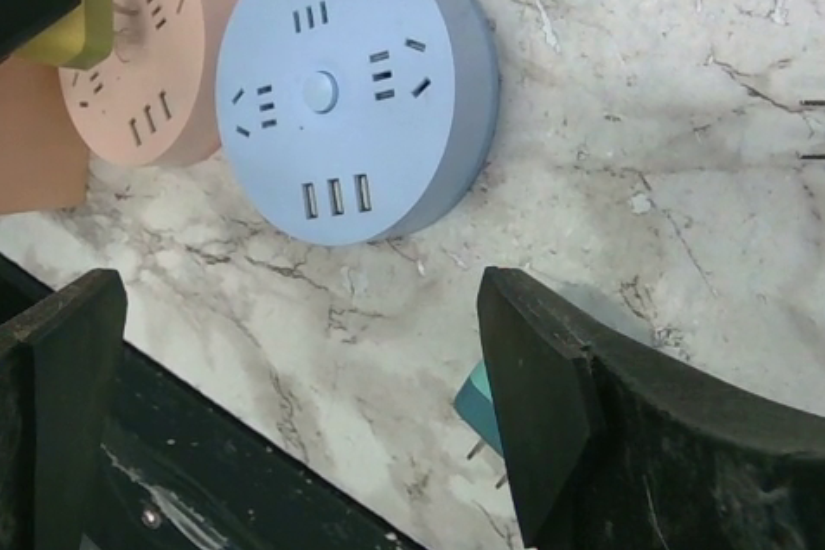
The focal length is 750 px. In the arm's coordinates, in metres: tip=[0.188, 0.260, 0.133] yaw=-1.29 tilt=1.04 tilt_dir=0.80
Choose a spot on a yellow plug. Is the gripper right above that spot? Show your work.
Yellow plug: at (75, 44)
Where the gripper would land: (555, 236)
Gap right in the picture ≈ -0.160 m
Gap up in the picture ≈ 0.071 m
Picture right, in the arm's axes = (cos(yaw), sin(yaw)) = (cos(-1.29), sin(-1.29)) = (0.277, -0.961)
Picture up, in the arm's axes = (-sin(yaw), cos(yaw)) = (0.961, 0.277)
Move = gap right * picture right + gap up * picture up = -0.160 * (0.277, -0.961) + 0.071 * (0.961, 0.277) = (0.024, 0.173) m
Target = tip + move = (0.188, 0.260) + (0.024, 0.173) = (0.212, 0.433) m
Distance to move = sqrt(0.024^2 + 0.173^2) = 0.175 m
Lined up (within 0.02 m)? 0.175 >= 0.02, so no
